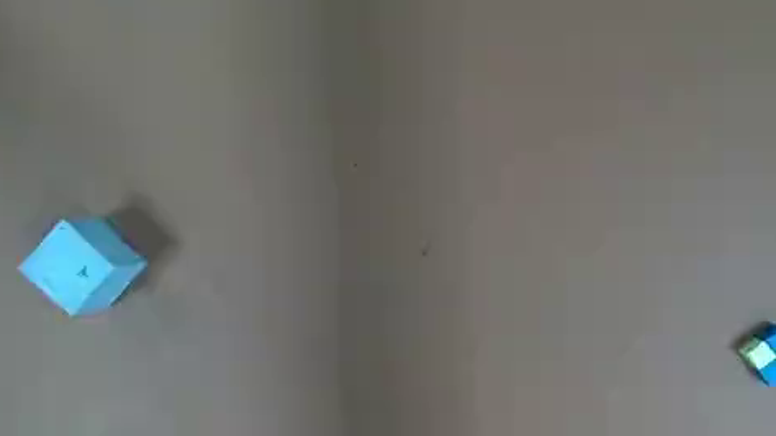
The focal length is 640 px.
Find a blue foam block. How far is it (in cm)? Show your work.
Position in the image: (82, 266)
Edge pixels: (49, 299), (118, 230)
Size in pixels = √((118 - 49)² + (299 - 230)²) = 98 px
Actual size ≈ 8.4 cm
Depth = focal length × actual size / size in pixels = 640 × 8.4 / 98 = 54.9 cm
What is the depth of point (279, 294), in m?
0.59
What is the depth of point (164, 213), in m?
0.58
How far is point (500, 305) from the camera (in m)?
0.59
